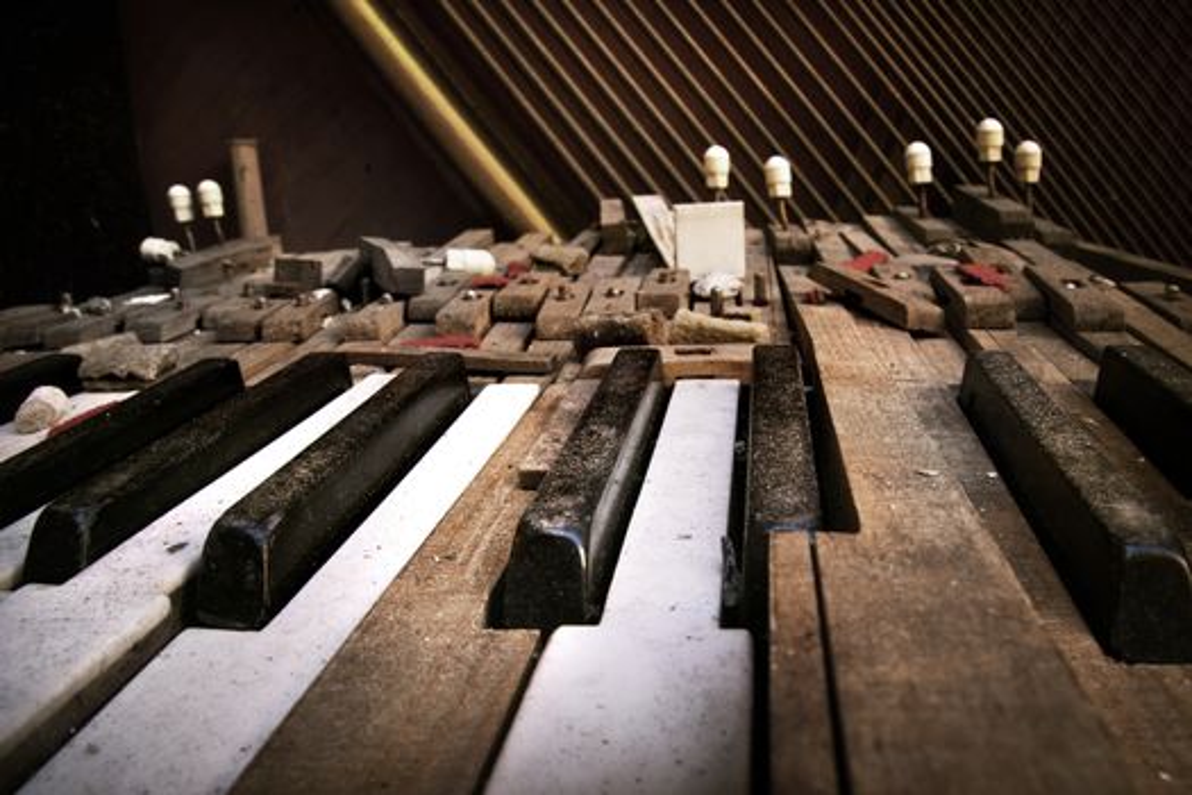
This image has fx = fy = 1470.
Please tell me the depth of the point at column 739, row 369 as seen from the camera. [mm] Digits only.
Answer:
273
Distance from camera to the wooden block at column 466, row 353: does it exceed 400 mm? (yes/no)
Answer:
no
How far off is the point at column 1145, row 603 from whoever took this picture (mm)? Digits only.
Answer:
176
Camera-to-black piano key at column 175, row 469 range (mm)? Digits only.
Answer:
221
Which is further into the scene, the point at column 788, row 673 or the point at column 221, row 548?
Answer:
point at column 221, row 548
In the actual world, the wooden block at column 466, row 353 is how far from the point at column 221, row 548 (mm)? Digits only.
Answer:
108
